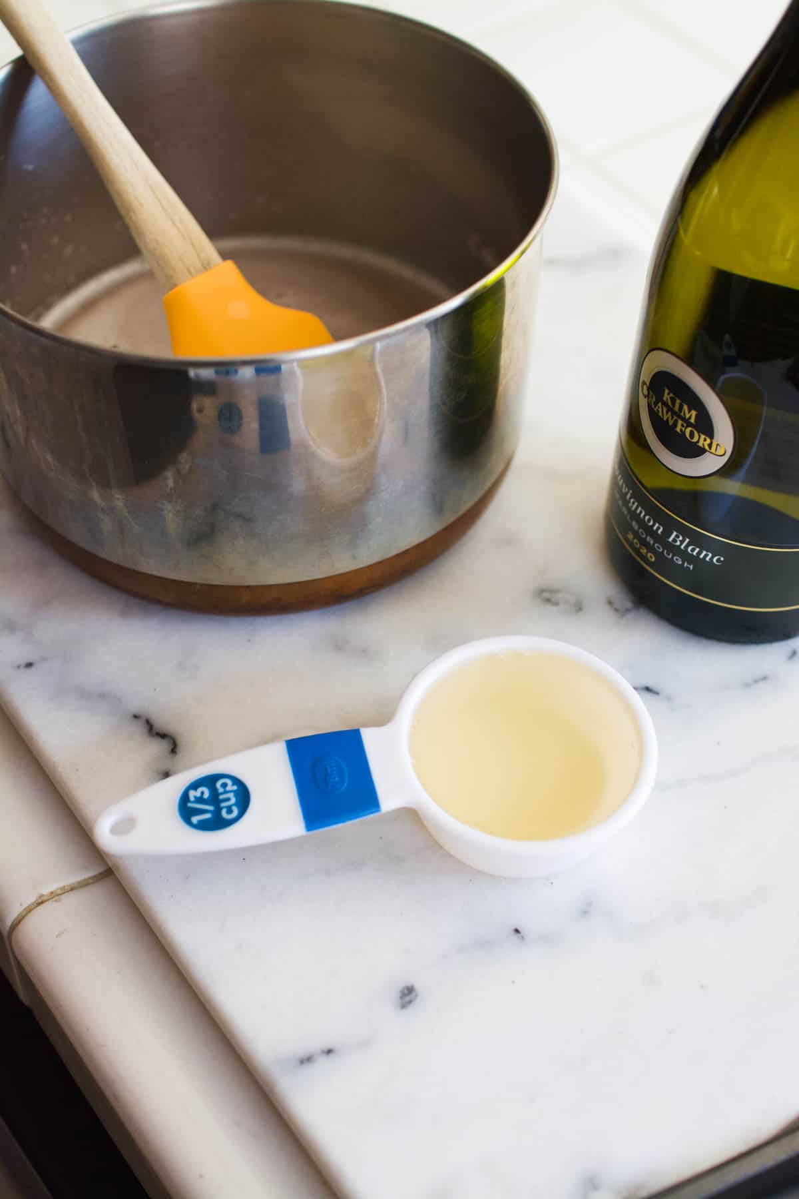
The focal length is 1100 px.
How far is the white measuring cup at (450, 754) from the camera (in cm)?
39.2
